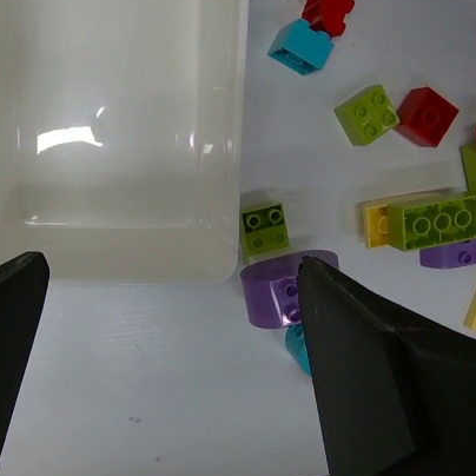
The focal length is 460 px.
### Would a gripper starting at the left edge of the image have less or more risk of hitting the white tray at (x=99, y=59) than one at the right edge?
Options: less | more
more

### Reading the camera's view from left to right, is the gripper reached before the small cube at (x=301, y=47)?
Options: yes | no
yes

